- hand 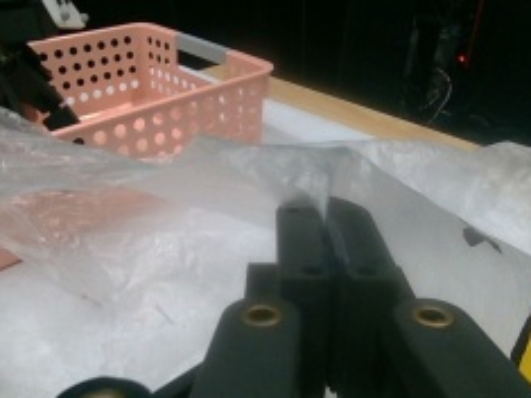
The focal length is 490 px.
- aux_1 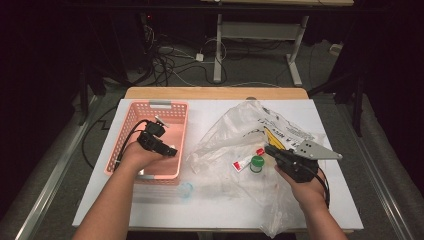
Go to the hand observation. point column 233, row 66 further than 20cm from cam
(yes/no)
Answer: Yes.
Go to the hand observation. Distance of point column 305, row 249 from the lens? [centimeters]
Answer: 8.9cm.
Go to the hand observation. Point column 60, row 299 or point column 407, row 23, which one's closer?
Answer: Point column 60, row 299.
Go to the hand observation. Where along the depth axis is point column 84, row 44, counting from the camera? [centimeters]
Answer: 51.0cm.
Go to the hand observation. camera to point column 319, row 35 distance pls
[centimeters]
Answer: 165.5cm.
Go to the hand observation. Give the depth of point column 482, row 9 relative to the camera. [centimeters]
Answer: 186.3cm.
